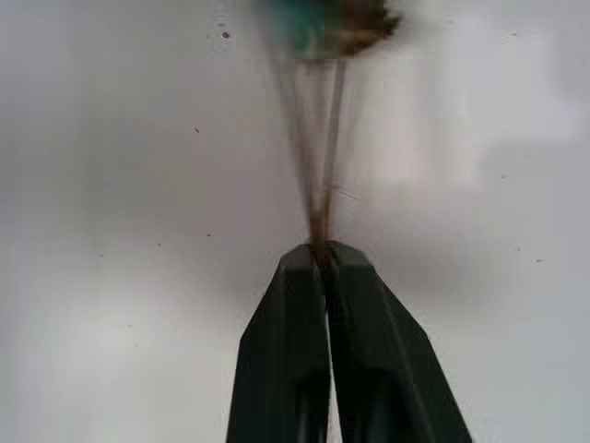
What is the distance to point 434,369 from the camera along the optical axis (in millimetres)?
64

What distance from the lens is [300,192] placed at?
100 mm

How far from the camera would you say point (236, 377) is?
0.06 m

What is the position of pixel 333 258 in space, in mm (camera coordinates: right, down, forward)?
(10, 9, 84)

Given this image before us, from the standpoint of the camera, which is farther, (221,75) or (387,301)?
(221,75)

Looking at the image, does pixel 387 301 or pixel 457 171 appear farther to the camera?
pixel 457 171

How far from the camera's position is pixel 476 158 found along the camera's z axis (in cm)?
10.0

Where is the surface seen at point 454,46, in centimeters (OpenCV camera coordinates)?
(4.2, -4.4, 9.2)

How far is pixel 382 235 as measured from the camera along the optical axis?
4.10 inches

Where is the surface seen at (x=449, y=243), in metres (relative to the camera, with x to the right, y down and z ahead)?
(0.046, 0.006, 0.104)

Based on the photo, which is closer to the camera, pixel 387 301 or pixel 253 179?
pixel 387 301

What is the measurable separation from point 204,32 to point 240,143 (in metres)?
0.03

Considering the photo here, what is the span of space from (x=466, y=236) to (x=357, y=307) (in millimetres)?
53

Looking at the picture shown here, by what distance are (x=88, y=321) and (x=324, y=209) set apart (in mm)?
87

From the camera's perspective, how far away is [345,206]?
0.10 metres

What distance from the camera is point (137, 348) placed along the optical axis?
0.12m

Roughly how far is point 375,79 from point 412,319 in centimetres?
6.0

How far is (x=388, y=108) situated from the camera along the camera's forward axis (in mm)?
96

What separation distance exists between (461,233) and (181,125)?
0.280 ft

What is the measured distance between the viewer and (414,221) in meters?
0.10
